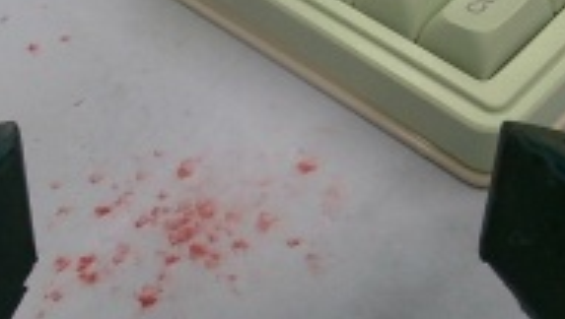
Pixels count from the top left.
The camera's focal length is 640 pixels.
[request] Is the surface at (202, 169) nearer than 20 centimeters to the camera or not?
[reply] Yep
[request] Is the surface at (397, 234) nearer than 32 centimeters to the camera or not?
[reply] Yep
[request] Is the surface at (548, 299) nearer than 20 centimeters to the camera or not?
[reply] Yep
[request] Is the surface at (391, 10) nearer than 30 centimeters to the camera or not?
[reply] Yep
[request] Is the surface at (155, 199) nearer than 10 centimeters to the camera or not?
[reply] Nope
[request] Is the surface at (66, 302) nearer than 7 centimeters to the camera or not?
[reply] Nope
